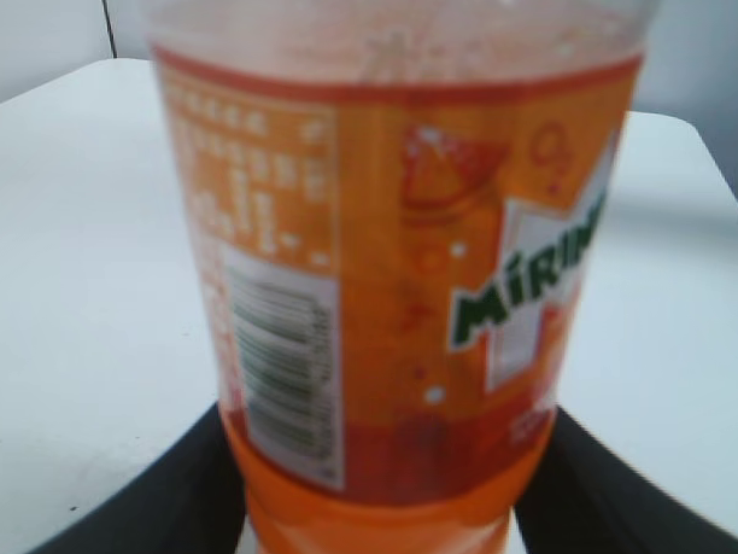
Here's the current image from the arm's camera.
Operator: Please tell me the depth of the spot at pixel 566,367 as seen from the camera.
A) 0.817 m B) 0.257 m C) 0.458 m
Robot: B
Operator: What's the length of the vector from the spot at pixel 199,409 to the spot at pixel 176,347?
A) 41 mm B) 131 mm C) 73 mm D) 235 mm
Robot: A
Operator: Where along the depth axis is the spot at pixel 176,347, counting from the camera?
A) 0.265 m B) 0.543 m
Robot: A
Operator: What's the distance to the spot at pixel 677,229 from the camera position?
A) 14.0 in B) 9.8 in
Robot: A
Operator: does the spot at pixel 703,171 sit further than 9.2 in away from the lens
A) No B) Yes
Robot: B
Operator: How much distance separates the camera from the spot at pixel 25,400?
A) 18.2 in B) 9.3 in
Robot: B
